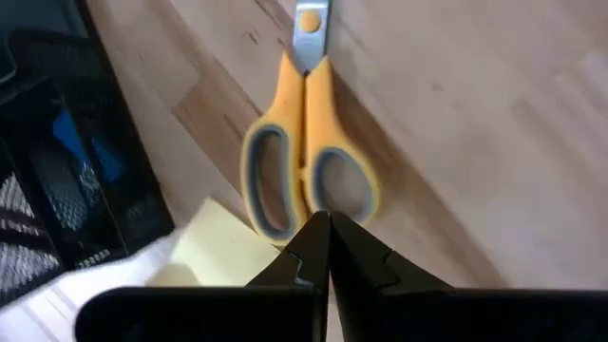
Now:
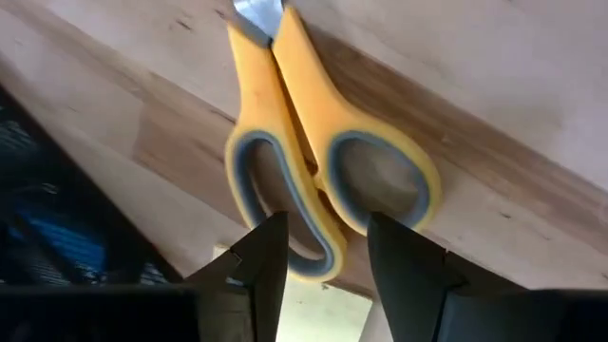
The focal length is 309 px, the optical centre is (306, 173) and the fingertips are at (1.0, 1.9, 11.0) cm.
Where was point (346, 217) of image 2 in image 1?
[313, 204]
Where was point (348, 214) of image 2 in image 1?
[315, 203]
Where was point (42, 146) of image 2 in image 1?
[104, 77]
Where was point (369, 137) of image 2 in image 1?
[347, 156]
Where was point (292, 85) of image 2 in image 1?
[310, 106]
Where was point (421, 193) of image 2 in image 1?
[366, 205]
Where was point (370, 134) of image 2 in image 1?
[348, 155]
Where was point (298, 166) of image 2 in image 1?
[294, 159]
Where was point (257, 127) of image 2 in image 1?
[276, 124]
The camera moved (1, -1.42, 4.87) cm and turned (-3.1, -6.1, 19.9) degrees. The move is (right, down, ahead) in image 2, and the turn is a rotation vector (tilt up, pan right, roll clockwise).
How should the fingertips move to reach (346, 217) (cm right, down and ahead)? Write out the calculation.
Same point in image 1: (313, 204)
Lens distortion: small
Without the rotation = (313, 204) rotated by (3.1, 6.1, -19.9) degrees = (353, 178)
Parallax in y = 178 - 217 = -39 px
Pixels from centre = 178 - 173 = 5 px
Depth = (focal length × move down - pixels from centre × move ahead) / parallax = (309 × (-1.42) - 5 × 4.87) / (-39) = (-438.78 - 24.35) / (-39) = -463.13 / (-39) = 11.9 cm
Right of the camera = (x - centre x) × depth / focal length = (346 - 306) × 11.9 / 309 = 1.5 cm
Down from the camera = (y - centre y) × depth / focal length = (217 - 173) × 11.9 / 309 = 1.7 cm
From the fingertips = (right, down, depth) - fingertips = (1.5, 1.7, 11.9) - (1.0, 1.9, 11.0) = (0.5, -0.2, 0.9) cm
Would closing now pinch that exact spot? maybe
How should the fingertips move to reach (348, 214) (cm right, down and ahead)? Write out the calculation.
Same point in image 1: (315, 203)
Lens distortion: small
Without the rotation = (315, 203) rotated by (3.1, 6.1, -19.9) degrees = (354, 176)
Parallax in y = 176 - 214 = -38 px
Pixels from centre = 176 - 173 = 3 px
Depth = (focal length × move down - pixels from centre × move ahead) / parallax = (309 × (-1.42) - 3 × 4.87) / (-38) = (-438.78 - 14.61) / (-38) = -453.39 / (-38) = 11.9 cm
Right of the camera = (x - centre x) × depth / focal length = (348 - 306) × 11.9 / 309 = 1.6 cm
Down from the camera = (y - centre y) × depth / focal length = (214 - 173) × 11.9 / 309 = 1.6 cm
From the fingertips = (right, down, depth) - fingertips = (1.6, 1.6, 11.9) - (1.0, 1.9, 11.0) = (0.6, -0.3, 0.9) cm
Would closing now pinch that exact spot? maybe
